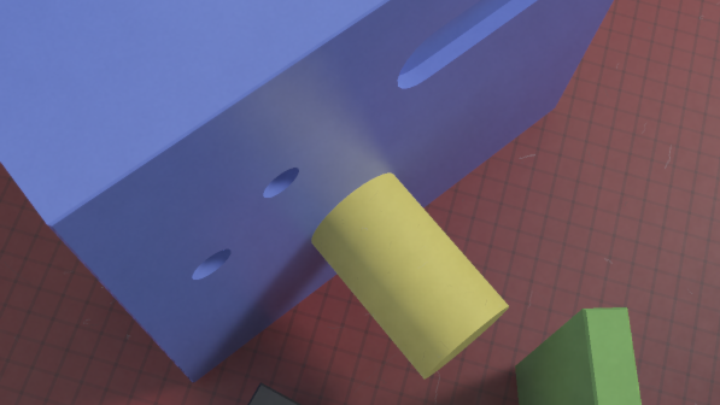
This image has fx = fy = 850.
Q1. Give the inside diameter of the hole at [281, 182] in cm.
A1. 1.2

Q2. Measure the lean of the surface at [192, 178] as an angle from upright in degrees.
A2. 0

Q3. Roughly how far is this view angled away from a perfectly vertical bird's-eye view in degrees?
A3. 21

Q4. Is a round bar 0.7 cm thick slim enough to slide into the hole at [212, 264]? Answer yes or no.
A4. Yes

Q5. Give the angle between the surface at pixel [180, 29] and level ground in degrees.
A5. 0

